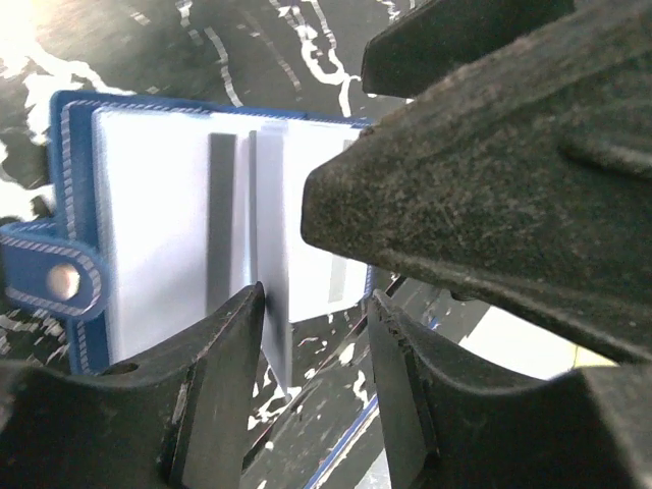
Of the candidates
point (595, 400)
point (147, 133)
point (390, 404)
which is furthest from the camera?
point (147, 133)

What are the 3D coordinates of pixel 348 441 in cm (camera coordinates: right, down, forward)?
(2.2, 14.0, 28.7)

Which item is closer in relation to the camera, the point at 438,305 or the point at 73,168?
the point at 73,168

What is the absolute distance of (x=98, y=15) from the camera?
0.125 meters

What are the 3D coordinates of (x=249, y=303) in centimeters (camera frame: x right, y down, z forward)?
(-2.2, 1.8, 12.7)

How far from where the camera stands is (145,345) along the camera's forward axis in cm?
15.1

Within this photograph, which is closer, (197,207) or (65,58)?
(65,58)

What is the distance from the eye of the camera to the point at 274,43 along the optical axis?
0.550 feet

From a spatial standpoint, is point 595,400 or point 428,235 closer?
point 595,400

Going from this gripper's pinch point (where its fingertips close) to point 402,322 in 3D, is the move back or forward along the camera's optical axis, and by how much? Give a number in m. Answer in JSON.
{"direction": "back", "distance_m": 0.042}

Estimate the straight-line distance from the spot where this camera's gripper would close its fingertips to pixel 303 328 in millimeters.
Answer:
80

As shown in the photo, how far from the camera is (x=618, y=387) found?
3.3cm

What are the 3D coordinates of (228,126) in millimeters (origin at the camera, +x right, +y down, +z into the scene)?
(-34, -46, 151)

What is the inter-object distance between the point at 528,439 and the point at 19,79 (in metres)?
0.150

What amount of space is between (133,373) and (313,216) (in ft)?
0.145

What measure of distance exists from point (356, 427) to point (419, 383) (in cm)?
24.1

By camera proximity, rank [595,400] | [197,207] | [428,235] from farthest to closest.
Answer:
[197,207]
[428,235]
[595,400]

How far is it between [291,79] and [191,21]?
49 mm

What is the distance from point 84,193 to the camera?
0.410 ft

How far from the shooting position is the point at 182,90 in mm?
148

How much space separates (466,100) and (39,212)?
136 millimetres

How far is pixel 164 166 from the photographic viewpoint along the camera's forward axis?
0.454ft

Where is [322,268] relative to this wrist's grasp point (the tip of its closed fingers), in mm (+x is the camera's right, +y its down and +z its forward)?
(4, -8, 51)

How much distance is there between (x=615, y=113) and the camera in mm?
40

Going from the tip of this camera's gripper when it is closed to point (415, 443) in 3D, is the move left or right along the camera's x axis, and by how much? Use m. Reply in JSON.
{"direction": "right", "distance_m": 0.020}

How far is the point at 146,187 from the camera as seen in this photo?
5.37 inches

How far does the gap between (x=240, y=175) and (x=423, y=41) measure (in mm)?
84
